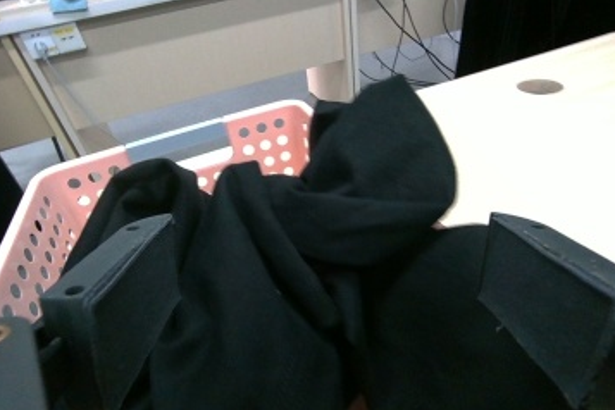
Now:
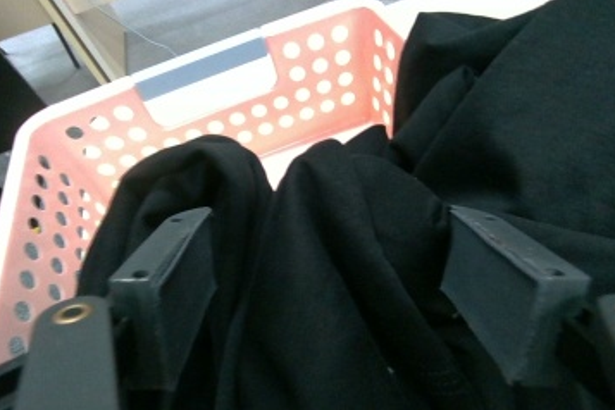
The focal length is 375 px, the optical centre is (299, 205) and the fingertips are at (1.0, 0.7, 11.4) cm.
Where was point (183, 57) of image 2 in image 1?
[164, 134]
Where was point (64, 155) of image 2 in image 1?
[62, 200]
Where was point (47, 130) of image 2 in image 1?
[53, 178]
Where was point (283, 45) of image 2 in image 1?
[238, 128]
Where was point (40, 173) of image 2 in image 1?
[43, 207]
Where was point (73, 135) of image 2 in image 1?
[72, 185]
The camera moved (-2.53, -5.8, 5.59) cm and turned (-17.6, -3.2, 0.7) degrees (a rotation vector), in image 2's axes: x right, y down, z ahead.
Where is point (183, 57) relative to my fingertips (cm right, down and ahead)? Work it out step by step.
Same point in image 1: (164, 134)
Lens distortion: small
Corrected for the turn = (164, 134) rotated by (17.6, 3.2, -0.7) degrees = (172, 8)
Parallax in y = 8 - 57 = -49 px
Pixels from centre = 8 - 205 = -197 px
Depth = (focal length * move down - pixels from centre * move ahead) / parallax = (375 * (-5.8) - (-197) * 5.59) / (-49) = (-2175 - (-1101.23)) / (-49) = -1073.77 / (-49) = 21.9 cm
Right of the camera = (x - centre x) * depth / focal length = (183 - 299) * 21.9 / 375 = -6.8 cm
Down from the camera = (y - centre y) * depth / focal length = (57 - 205) * 21.9 / 375 = -8.6 cm
From the fingertips = (right, down, depth) - fingertips = (-6.8, -8.6, 21.9) - (1.0, 0.7, 11.4) = (-7.8, -9.3, 10.5) cm
If I closed now, would that point be between the fingertips? no
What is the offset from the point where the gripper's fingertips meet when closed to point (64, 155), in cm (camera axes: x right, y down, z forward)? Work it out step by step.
Same point in image 1: (62, 200)
Lens distortion: small
Corrected for the turn = (62, 200) rotated by (17.6, 3.2, -0.7) degrees = (79, 86)
Parallax in y = 86 - 155 = -69 px
Pixels from centre = 86 - 205 = -119 px
Depth = (focal length * move down - pixels from centre * move ahead) / parallax = (375 * (-5.8) - (-119) * 5.59) / (-69) = (-2175 - (-665.21)) / (-69) = -1509.79 / (-69) = 21.9 cm
Right of the camera = (x - centre x) * depth / focal length = (64 - 299) * 21.9 / 375 = -13.7 cm
Down from the camera = (y - centre y) * depth / focal length = (155 - 205) * 21.9 / 375 = -2.9 cm
From the fingertips = (right, down, depth) - fingertips = (-13.7, -2.9, 21.9) - (1.0, 0.7, 11.4) = (-14.7, -3.6, 10.5) cm
If I closed now, would that point be between the fingertips? no
